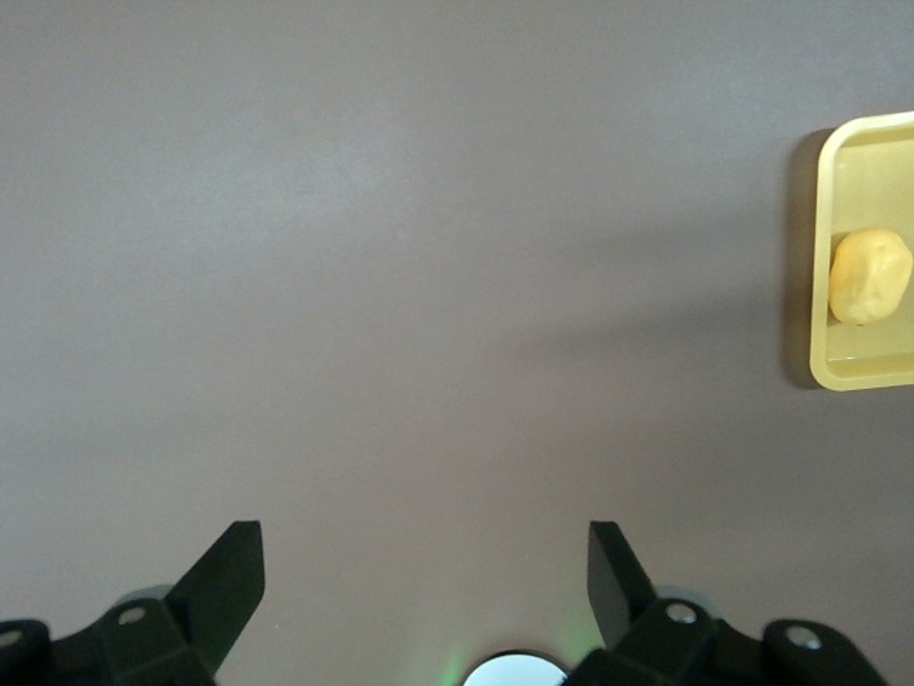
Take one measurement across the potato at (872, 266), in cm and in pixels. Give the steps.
True size ≈ 9.2 cm
Opposite edges: (859, 323), (881, 228)
Size in the image = √((881 - 859)² + (323 - 228)²) = 98 px
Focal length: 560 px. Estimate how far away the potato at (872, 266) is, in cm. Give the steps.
Distance from the camera = focal length × true size / size in the image = 560 × 9.2 / 98 = 52.6 cm
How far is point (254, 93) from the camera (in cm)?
52.3
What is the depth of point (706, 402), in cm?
58.4
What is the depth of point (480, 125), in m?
0.529
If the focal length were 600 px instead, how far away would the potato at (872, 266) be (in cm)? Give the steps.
Distance from the camera = focal length × true size / size in the image = 600 × 9.2 / 98 = 56.3 cm
